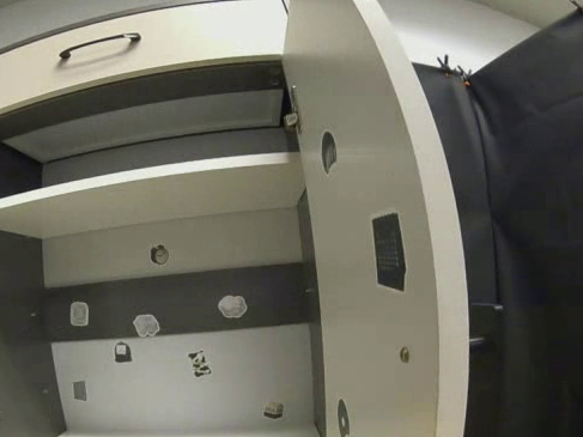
<question>How far is the white shoe cabinet located at [162, 195] from me, looking through this camera? I need it in cm.</question>
<answer>Its depth is about 46.0 centimeters.</answer>
<question>Along the camera's depth axis, how much farther is pixel [480, 180] than pixel [166, 407]? I need it in cm.</question>
<answer>Estimated 41.1 centimeters.</answer>
<question>i need the depth for pixel [116, 96]
I need it in cm.</question>
<answer>It's roughly 42.7 centimeters from the lens.</answer>
<question>From the camera's viewpoint, is pixel [541, 356] closer in than pixel [147, 140]?</question>
<answer>nope</answer>
<question>What's the z-distance of pixel [248, 64] from the camera? I need it in cm.</question>
<answer>Somewhere near 42.2 centimeters.</answer>
<question>How far from the camera would you say pixel [16, 429] is? I need it in cm.</question>
<answer>That's 36.8 centimeters.</answer>
<question>dist the white shoe cabinet located at [162, 195] to pixel [147, 140]? I need it in cm.</question>
<answer>I get 22.7 centimeters.</answer>
